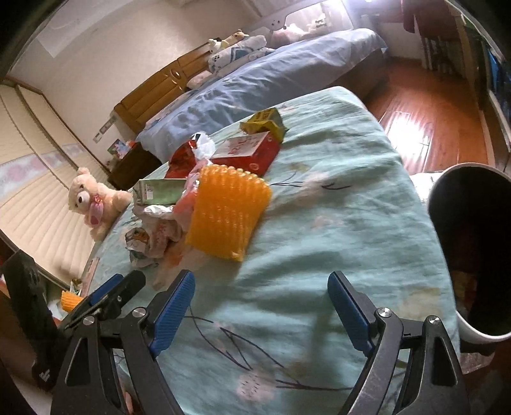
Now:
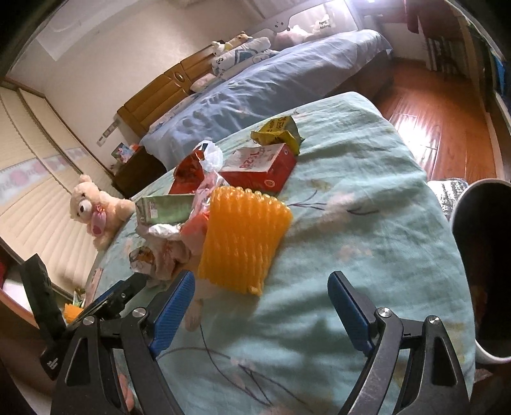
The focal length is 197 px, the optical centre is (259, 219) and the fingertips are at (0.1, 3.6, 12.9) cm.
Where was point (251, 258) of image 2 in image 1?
[232, 226]
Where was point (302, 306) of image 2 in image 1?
[279, 270]
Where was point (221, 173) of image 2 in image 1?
[211, 159]
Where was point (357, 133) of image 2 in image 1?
[337, 122]
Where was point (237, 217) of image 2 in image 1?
[221, 190]
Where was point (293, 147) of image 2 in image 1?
[278, 135]
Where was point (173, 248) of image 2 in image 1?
[166, 227]
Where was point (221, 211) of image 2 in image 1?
[207, 185]
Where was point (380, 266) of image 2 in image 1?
[351, 233]
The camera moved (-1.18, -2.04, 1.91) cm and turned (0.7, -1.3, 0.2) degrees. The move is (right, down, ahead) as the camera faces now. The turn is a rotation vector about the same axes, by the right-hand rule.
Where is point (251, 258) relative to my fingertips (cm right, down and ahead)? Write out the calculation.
Same point in image 1: (232, 226)
Lens distortion: small
Without the rotation = (232, 226) rotated by (-0.7, 1.3, -0.2) degrees = (237, 228)
Disparity in y = 228 - 258 = -30 px
Pixels from centre = 228 - 219 = 9 px
Depth = (focal length × move down - pixels from centre × move ahead) / disparity = (197 × (-2.04) - 9 × 1.91) / (-30) = (-401.88 - 17.19) / (-30) = -419.07 / (-30) = 14.0 cm
Right of the camera = (x - centre x) × depth / focal length = (251 - 259) × 14.0 / 197 = -0.6 cm
Down from the camera = (y - centre y) × depth / focal length = (258 - 219) × 14.0 / 197 = 2.8 cm
Offset = (right, down, depth) - fingertips = (-0.6, 2.8, 14.0) - (0.1, 3.6, 12.9) = (-0.7, -0.8, 1.1) cm
Is that point where the fingertips would close? maybe
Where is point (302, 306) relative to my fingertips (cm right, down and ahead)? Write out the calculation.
Same point in image 1: (279, 270)
Lens distortion: too large to triangulate
Depth by eye ≈ 12.5 cm
Right of the camera ≈ 3.0 cm
Down from the camera ≈ 6.0 cm
Offset = (right, down, depth) - fingertips = (3.0, 6.0, 12.5) - (0.1, 3.6, 12.9) = (2.9, 2.4, -0.4) cm
Is that point where the fingertips would close? no
